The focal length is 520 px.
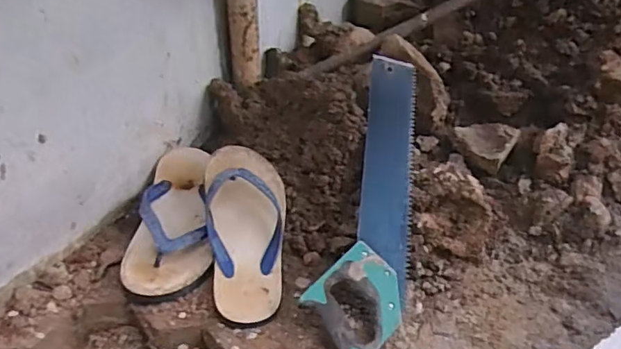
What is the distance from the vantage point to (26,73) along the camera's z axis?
1.960 feet

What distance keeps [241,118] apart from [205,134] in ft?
0.233

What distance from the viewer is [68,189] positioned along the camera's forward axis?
684 millimetres

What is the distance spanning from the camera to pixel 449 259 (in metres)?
0.736

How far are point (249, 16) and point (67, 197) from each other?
0.391 meters

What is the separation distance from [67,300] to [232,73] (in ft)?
1.460

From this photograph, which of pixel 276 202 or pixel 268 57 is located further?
pixel 268 57

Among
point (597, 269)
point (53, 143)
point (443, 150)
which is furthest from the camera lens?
point (443, 150)

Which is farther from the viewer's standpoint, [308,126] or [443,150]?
[443,150]

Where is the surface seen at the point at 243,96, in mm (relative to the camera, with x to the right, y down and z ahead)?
(-105, -125, 905)

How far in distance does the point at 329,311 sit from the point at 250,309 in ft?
0.327

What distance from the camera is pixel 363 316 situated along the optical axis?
0.654 m

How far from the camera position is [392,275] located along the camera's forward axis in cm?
64.0

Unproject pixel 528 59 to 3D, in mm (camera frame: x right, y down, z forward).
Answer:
(428, -223, 1005)

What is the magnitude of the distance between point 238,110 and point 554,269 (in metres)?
0.550

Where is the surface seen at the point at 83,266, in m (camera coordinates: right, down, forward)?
(-0.281, 0.119, 0.687)

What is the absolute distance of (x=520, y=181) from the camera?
2.878ft

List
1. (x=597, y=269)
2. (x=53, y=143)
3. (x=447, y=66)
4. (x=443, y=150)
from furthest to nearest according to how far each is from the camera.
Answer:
(x=447, y=66) → (x=443, y=150) → (x=597, y=269) → (x=53, y=143)

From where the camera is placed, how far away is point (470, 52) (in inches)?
42.06

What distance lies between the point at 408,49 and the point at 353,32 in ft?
0.444

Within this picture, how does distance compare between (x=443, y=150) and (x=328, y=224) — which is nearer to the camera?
(x=328, y=224)

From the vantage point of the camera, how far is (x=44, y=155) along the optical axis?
63.8 centimetres

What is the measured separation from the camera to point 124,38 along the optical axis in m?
0.710
